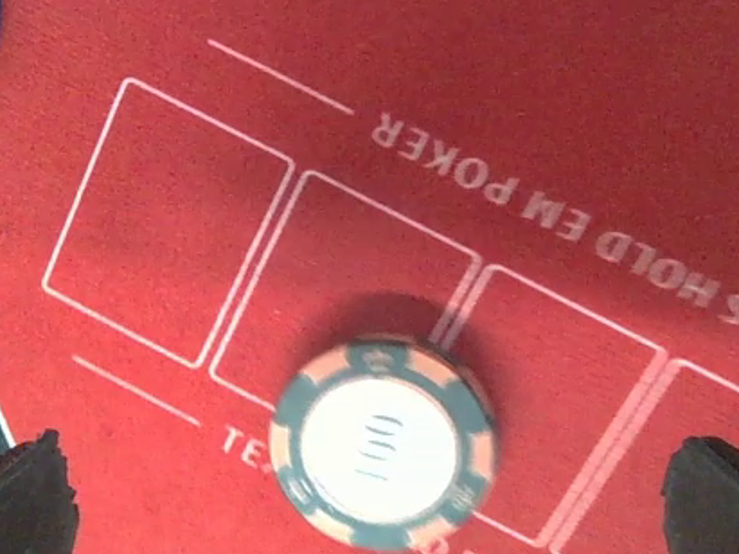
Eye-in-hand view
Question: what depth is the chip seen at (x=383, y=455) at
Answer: About 125 millimetres.

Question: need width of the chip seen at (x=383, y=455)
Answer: About 40 millimetres, judging by the image.

